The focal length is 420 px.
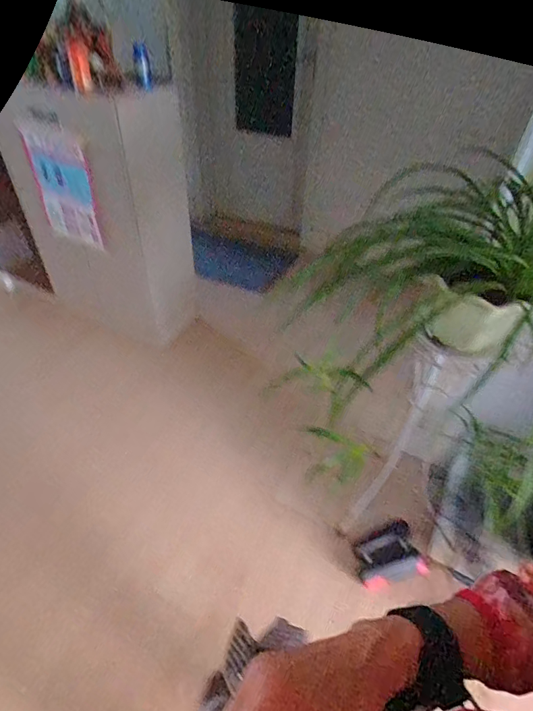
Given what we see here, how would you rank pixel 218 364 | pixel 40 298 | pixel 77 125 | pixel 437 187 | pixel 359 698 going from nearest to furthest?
pixel 359 698 → pixel 437 187 → pixel 77 125 → pixel 218 364 → pixel 40 298

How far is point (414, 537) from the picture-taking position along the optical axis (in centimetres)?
125.8

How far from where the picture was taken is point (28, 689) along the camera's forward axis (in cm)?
107.0

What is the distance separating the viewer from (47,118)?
1.372 metres

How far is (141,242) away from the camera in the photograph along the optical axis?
1.561 metres

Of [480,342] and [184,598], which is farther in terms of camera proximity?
[184,598]

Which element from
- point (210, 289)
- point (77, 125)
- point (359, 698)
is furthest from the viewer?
point (210, 289)

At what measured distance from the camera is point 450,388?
2.824 feet

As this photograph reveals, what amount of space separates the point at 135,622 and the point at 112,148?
1.439m

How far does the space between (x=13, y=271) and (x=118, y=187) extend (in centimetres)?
115.5

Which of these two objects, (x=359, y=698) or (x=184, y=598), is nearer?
(x=359, y=698)

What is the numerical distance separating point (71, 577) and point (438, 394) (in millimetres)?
1154

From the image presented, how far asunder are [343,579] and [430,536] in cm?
29.0

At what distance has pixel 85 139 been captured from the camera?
135.8cm

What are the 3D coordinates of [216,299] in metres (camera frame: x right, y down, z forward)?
(-0.202, -0.230, 1.698)

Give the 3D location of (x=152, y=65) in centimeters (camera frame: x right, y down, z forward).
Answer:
(-35.5, -90.3, 129.4)

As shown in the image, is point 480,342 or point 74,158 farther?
point 74,158

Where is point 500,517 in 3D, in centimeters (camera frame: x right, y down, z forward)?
(55.9, 38.6, 99.6)

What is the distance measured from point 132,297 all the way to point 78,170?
1.696ft

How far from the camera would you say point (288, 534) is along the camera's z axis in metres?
1.270

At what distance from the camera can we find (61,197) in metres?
1.566

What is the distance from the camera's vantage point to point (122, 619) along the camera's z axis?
3.875 ft

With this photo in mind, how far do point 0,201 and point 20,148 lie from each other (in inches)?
23.95
